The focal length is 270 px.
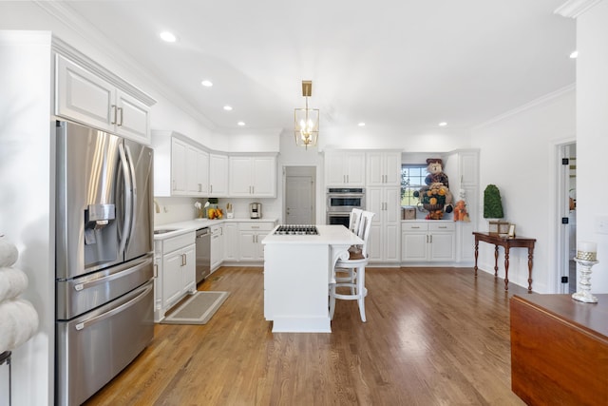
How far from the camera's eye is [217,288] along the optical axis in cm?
396

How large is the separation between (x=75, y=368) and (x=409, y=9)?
3.29m

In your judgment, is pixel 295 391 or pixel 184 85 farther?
pixel 184 85

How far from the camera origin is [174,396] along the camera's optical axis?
5.90 feet

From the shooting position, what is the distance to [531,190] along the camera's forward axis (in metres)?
3.99

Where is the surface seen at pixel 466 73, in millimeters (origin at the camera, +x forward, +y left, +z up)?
(3062, -1842, 1460)

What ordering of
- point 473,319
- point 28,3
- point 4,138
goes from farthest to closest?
point 473,319, point 28,3, point 4,138

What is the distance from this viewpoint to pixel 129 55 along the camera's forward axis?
2.75 metres

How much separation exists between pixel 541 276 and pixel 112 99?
5.41m

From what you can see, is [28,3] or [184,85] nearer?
[28,3]

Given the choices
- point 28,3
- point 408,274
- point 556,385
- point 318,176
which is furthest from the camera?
point 318,176

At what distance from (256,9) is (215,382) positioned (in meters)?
2.77

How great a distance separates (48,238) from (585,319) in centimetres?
273

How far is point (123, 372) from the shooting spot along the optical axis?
2051 millimetres

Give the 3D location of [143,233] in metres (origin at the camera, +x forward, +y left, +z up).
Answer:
(2.21, 1.31, -0.25)

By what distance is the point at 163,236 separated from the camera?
114 inches

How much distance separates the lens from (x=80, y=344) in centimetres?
164

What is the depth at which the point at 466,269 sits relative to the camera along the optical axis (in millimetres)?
5078

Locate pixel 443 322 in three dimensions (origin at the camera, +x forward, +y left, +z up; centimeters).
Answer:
(288, -148, -127)

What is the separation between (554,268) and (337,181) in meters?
3.40

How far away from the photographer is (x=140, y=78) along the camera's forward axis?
307 centimetres

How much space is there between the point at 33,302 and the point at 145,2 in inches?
83.9

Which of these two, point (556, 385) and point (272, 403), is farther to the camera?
point (272, 403)
